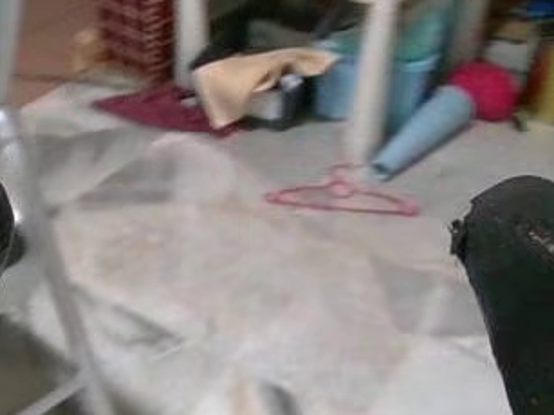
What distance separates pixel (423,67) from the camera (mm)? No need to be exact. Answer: 1353 mm.
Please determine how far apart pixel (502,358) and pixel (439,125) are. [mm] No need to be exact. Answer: 1342 mm.
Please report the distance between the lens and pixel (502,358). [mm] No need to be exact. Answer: 95 mm.
